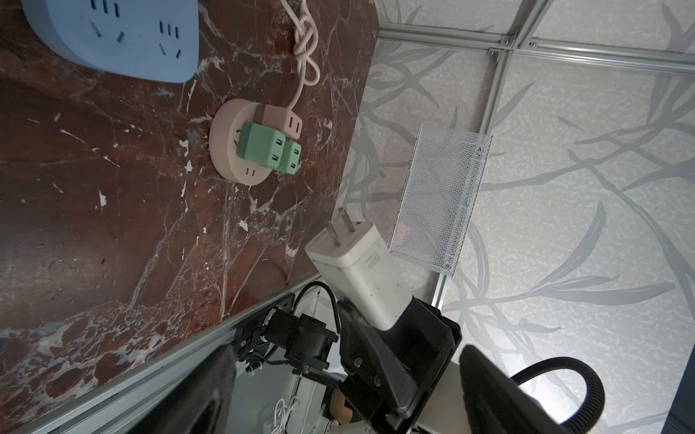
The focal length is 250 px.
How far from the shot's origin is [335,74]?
555 mm

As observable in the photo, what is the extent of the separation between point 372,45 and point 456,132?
0.334m

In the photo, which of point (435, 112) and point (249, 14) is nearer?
point (249, 14)

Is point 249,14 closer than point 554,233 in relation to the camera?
Yes

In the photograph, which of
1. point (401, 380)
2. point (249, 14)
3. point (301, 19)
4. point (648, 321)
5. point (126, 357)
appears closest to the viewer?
point (401, 380)

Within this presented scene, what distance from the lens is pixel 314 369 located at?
0.474 metres

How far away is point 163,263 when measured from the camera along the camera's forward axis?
0.937ft

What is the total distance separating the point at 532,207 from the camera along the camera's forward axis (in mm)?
684

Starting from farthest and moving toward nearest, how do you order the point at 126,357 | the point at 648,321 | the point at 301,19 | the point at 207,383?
1. the point at 648,321
2. the point at 301,19
3. the point at 126,357
4. the point at 207,383

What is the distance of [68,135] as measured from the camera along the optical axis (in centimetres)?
18.6

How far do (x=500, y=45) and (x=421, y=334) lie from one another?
2.603ft

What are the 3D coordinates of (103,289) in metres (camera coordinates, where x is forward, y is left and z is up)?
(0.236, 0.226, -0.063)

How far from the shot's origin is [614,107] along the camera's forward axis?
0.631 m

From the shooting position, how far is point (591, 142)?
646mm

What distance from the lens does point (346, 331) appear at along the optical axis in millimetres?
188

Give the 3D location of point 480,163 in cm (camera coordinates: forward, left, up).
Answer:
(66.5, -35.5, 13.3)

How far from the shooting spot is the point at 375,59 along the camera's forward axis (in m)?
0.797

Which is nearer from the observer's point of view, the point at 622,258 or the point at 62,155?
the point at 62,155

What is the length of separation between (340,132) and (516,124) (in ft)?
1.608

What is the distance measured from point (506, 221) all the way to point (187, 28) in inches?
30.60

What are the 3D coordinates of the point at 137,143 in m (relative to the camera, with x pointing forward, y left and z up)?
(0.230, 0.190, 0.062)

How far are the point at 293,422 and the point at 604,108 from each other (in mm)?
1271

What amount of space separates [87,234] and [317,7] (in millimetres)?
441
